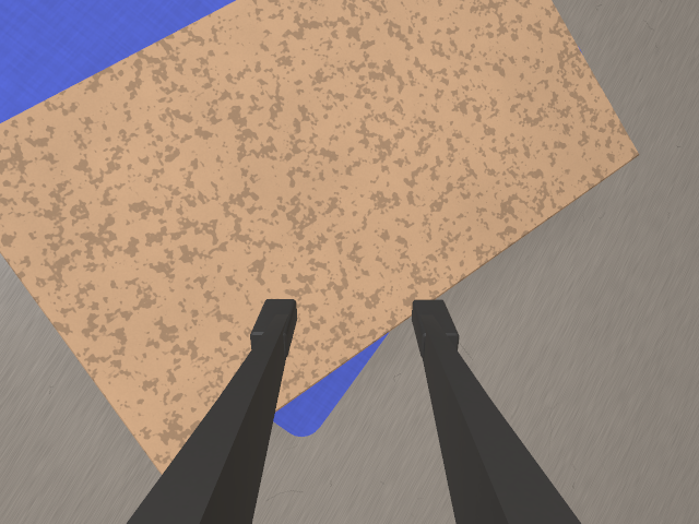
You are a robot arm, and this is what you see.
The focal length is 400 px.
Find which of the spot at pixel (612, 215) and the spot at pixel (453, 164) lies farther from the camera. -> the spot at pixel (612, 215)
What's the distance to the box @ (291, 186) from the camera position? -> 16.1 cm
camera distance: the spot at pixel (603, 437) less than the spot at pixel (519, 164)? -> no
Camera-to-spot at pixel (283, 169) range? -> 16.1 cm
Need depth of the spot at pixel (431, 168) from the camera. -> 17.1 cm
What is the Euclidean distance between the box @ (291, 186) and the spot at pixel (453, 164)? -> 7.0 cm
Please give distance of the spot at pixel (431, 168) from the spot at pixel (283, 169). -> 6.3 cm
